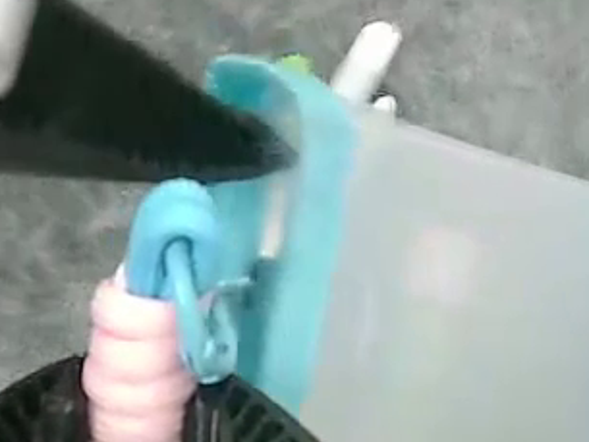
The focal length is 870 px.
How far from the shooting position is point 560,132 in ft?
1.027

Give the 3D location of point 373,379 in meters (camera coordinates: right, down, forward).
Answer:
(0.023, 0.046, 0.258)

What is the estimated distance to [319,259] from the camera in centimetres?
16.2

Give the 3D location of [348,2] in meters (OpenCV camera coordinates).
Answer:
(0.018, -0.072, 0.296)

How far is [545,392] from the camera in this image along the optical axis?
285 millimetres

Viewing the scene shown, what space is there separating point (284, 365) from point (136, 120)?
5.7 cm

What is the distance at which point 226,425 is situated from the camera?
11.8 centimetres

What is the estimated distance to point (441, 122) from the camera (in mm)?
300

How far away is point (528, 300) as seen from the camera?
0.916ft

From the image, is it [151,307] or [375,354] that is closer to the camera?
[151,307]

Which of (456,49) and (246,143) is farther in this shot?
(456,49)

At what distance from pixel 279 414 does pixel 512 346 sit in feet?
0.561

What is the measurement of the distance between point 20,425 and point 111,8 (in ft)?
0.608

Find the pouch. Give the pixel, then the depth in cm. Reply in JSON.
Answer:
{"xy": [504, 346], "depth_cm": 27.5}

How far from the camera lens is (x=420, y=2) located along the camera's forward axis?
0.304m

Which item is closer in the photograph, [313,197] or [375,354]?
[313,197]

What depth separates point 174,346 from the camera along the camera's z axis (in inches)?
4.78

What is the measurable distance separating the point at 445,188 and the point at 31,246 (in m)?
0.127

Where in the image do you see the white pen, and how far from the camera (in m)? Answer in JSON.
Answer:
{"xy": [369, 55], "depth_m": 0.290}
